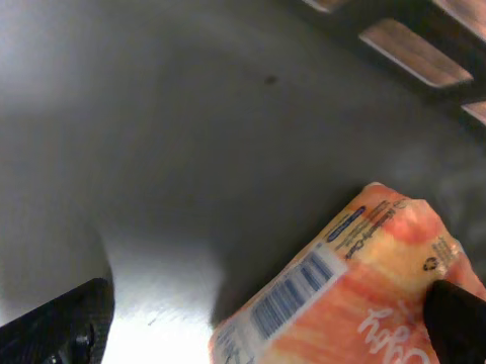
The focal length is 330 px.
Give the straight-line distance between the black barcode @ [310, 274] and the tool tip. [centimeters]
1.6 centimeters
